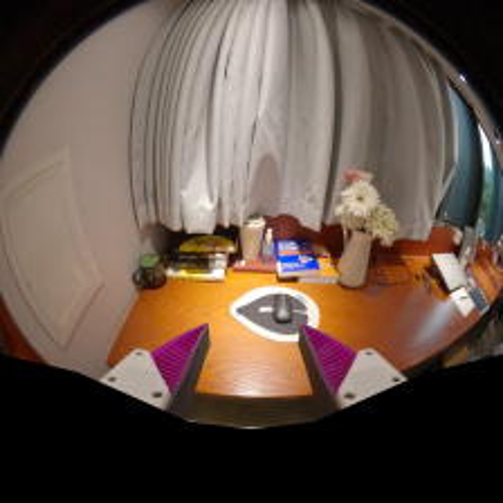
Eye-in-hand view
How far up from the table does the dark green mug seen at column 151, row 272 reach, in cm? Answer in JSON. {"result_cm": 10.0}
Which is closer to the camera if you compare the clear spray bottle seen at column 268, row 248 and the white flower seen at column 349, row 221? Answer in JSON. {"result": "white flower"}
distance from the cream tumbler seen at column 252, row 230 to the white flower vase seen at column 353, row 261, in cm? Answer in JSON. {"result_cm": 36.9}
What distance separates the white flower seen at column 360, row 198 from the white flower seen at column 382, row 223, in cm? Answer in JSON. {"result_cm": 10.6}
